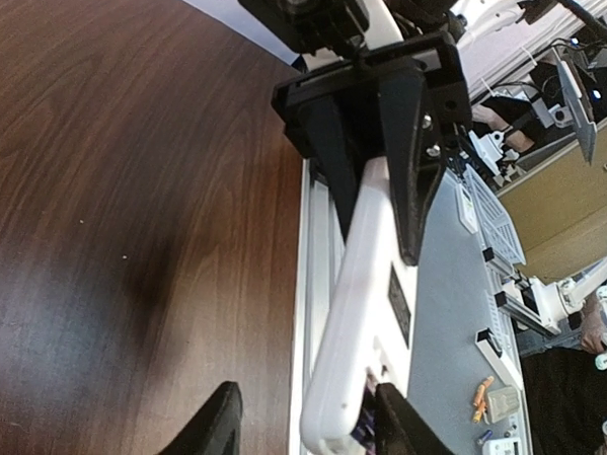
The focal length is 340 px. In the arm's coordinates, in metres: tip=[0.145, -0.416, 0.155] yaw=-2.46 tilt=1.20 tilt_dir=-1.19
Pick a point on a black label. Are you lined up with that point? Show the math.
Black label: at (397, 298)
Going straight down, the gripper lands at: (307, 399)
Error right in the image ~ 0.024 m
Error up in the image ~ 0.033 m
Image right, in the arm's axes = (cos(yaw), sin(yaw)) = (cos(-2.46), sin(-2.46)) = (-0.777, -0.630)
Image up, in the arm's axes = (-sin(yaw), cos(yaw)) = (0.630, -0.777)
Move = error right * image right + error up * image up = 0.024 * (-0.777, -0.630) + 0.033 * (0.630, -0.777) = (0.002, -0.041) m
New position = tip + move = (0.145, -0.416) + (0.002, -0.041) = (0.147, -0.457) m
Length of the move = sqrt(0.002**2 + (-0.041)**2) = 0.041 m
Lined up (within 0.02 m)? 0.041 >= 0.02, so no
